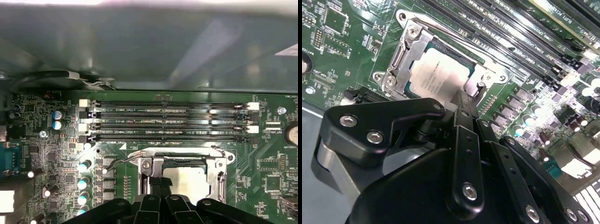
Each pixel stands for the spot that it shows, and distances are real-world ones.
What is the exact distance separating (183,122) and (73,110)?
10.5 cm

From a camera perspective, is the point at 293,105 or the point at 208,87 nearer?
the point at 208,87

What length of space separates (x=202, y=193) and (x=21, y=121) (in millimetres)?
182

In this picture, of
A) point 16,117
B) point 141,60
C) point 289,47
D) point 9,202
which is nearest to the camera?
point 289,47

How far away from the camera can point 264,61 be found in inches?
3.46

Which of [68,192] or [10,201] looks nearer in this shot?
[10,201]

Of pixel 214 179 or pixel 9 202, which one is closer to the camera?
pixel 9 202

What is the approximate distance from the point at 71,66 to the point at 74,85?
49 mm

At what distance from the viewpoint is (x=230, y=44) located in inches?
2.77

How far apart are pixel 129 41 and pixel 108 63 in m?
0.034

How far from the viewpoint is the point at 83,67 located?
116 mm

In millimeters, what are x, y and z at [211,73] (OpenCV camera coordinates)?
(39, -26, 114)

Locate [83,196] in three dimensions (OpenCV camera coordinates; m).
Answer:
(-0.058, 0.074, 0.165)

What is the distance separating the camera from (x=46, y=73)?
11.4cm

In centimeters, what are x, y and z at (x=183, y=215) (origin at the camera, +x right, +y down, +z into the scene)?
(1.8, 5.1, 9.4)

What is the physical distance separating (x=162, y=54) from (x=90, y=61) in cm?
4.2

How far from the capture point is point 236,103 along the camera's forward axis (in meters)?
0.178

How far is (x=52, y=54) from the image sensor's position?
92 millimetres

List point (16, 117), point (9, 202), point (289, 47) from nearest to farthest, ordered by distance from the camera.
point (289, 47) → point (9, 202) → point (16, 117)

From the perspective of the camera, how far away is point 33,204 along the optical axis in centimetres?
17.1

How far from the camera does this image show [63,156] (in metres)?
0.172

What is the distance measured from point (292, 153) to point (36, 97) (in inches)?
10.14

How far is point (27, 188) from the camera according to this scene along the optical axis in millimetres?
161
